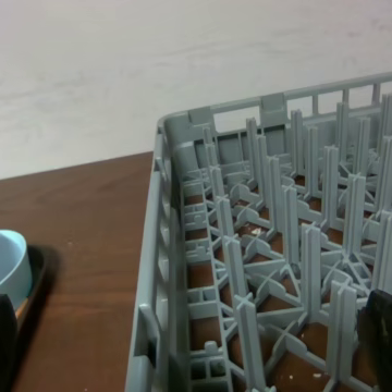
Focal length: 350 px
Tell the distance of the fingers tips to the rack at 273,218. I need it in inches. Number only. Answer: 10.8
